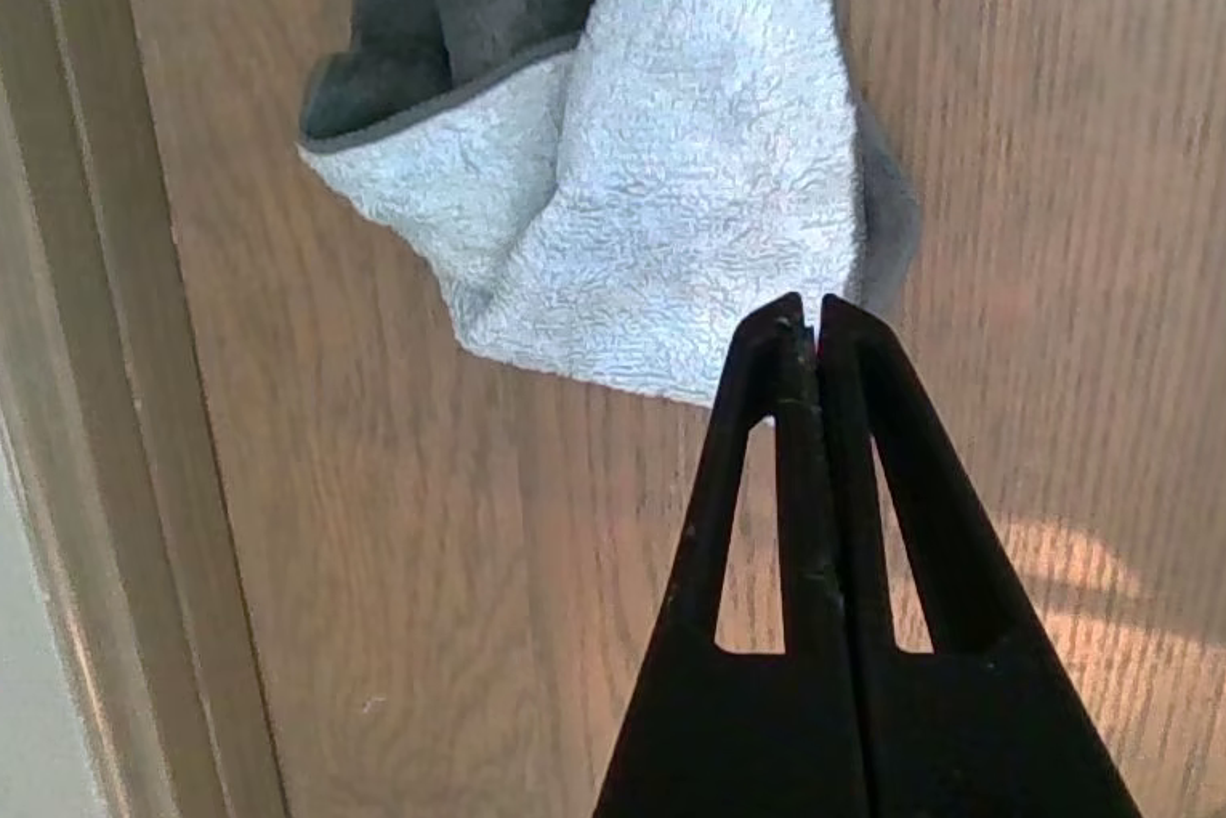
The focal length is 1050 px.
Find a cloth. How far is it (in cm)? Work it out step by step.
Pixel: (582, 113)
Edges: (351, 34), (909, 258)
Apparent span = √((909 - 351)² + (258 - 34)²) = 601 px
Actual span ≈ 17.5 cm
Distance = focal length × actual span / apparent span = 1050 × 17.5 / 601 = 30.6 cm
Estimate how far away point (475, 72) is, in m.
0.290
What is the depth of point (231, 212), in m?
0.336
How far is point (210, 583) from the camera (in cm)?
37.5
